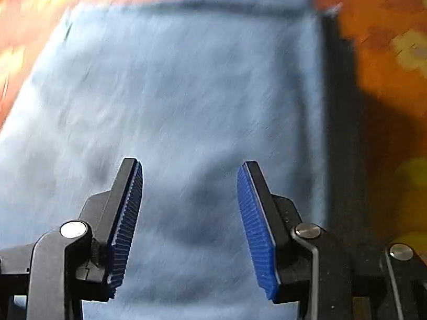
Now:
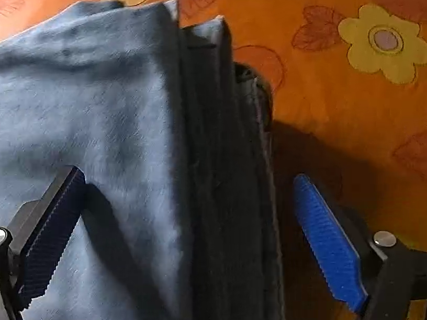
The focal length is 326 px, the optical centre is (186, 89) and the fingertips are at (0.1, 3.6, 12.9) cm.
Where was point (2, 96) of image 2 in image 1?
[170, 41]
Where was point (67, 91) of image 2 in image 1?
[239, 43]
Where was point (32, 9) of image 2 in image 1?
out of view
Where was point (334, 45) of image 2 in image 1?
[388, 50]
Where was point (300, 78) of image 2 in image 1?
[367, 65]
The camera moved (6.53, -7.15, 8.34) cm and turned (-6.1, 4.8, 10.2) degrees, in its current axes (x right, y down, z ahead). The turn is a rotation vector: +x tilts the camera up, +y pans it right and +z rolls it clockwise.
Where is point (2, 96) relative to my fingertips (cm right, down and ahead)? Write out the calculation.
Match in image 1: (170, 41)
Lens distortion: too large to triangulate
Depth by eye ≈ 14.6 cm
Right of the camera ≈ -9.3 cm
Down from the camera ≈ 0.3 cm
From the fingertips = (right, down, depth) - fingertips = (-9.3, 0.3, 14.6) - (0.1, 3.6, 12.9) = (-9.4, -3.3, 1.7) cm
Between the fingers? no
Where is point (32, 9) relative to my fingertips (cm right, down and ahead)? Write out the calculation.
Match in image 1: out of view, so can't triangulate
Depth by eye ≈ 30.1 cm
Right of the camera ≈ -15.8 cm
Down from the camera ≈ -8.2 cm
From the fingertips = (right, down, depth) - fingertips = (-15.8, -8.2, 30.1) - (0.1, 3.6, 12.9) = (-15.9, -11.8, 17.2) cm
Between the fingers? no
